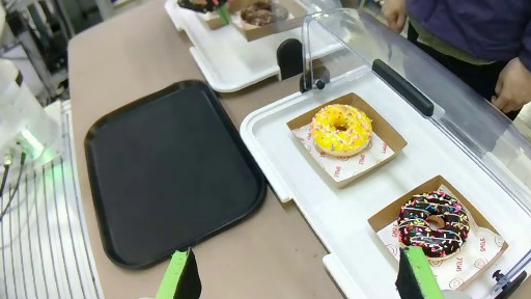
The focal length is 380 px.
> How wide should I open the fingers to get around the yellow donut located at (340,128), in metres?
about 0.092m
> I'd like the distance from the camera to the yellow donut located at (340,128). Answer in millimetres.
about 588mm
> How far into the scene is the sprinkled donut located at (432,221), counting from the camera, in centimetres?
about 45.7cm
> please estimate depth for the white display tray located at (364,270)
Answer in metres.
about 0.450m
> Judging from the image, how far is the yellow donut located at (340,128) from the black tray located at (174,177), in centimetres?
about 27.8cm
